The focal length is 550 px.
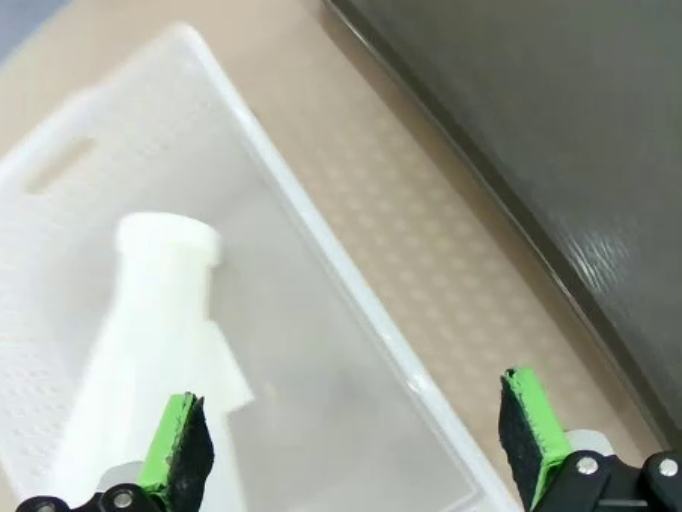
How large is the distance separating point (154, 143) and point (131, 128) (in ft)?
0.079

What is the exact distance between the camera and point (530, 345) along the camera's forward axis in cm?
27.3

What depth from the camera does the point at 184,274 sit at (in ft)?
0.862

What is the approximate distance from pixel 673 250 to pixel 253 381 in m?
0.245

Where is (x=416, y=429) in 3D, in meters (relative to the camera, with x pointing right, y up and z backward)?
(0.040, -0.092, -0.276)

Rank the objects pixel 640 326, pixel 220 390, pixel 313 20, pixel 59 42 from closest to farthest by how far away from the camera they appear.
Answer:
1. pixel 640 326
2. pixel 220 390
3. pixel 313 20
4. pixel 59 42

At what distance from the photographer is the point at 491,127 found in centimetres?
28.9

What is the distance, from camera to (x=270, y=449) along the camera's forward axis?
287mm

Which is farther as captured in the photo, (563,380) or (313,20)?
(313,20)

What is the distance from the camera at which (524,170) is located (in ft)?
0.927

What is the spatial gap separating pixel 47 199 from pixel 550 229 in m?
0.285

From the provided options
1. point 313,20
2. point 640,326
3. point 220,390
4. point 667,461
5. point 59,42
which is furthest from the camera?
point 59,42

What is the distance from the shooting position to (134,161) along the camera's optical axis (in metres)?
0.308

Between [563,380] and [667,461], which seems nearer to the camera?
[667,461]

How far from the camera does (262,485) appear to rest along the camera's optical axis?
0.285 metres

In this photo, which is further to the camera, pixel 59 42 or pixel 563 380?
pixel 59 42

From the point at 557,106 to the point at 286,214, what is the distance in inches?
6.53

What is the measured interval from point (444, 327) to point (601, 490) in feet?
0.641

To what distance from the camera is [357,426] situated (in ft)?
0.924

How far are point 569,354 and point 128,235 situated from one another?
238mm

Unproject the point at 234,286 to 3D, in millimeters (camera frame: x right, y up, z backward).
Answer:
(-60, -18, -303)

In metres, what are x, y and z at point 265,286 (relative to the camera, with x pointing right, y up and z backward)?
(-0.042, -0.017, -0.300)

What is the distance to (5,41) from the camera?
1505mm
